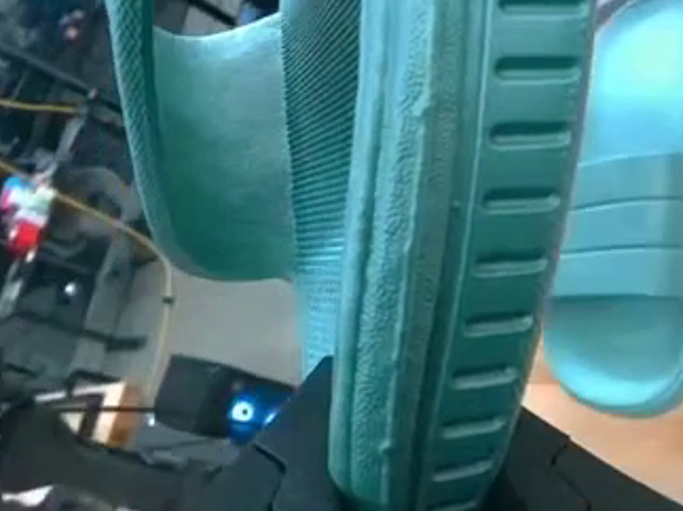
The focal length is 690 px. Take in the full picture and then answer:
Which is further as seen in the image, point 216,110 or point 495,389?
point 216,110

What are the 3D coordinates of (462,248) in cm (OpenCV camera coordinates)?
(1.0, -0.1, 6.0)

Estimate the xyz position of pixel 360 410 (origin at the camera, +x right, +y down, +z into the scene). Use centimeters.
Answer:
(0.2, 1.5, 6.7)

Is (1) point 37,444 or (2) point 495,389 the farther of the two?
(1) point 37,444

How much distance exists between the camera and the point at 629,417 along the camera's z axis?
344 mm

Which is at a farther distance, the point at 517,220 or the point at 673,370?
the point at 673,370

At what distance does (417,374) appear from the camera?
6.4 centimetres

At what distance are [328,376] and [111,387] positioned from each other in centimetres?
166.0

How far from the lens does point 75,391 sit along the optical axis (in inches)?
70.23

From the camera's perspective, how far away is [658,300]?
1.118ft

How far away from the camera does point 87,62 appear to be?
4.654 meters

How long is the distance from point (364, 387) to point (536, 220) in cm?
2.2

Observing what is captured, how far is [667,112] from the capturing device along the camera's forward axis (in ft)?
1.244

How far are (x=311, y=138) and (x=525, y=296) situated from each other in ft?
0.262

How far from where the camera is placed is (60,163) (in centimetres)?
453.7

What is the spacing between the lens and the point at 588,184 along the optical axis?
1.244ft

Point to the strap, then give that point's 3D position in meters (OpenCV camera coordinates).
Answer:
(240, 207), at (-0.021, -0.010, 0.143)
